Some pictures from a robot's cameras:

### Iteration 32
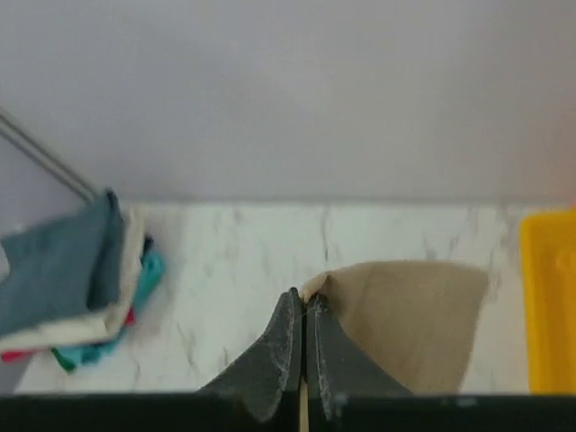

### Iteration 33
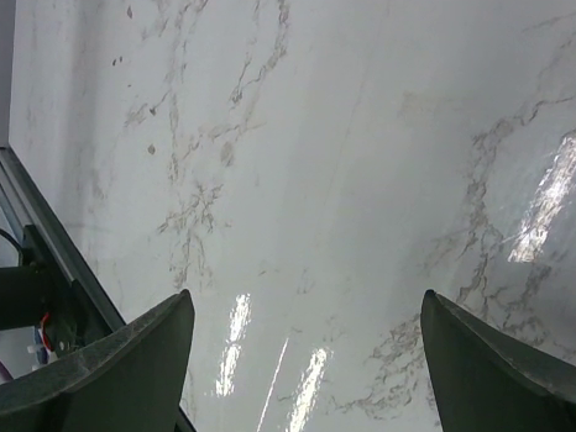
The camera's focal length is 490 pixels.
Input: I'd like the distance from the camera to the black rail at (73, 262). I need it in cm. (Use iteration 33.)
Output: 47.3
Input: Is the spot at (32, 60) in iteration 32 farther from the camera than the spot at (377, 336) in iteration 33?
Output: yep
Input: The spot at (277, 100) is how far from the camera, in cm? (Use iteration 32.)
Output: 59.1
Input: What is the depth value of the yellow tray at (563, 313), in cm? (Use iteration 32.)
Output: 50.0
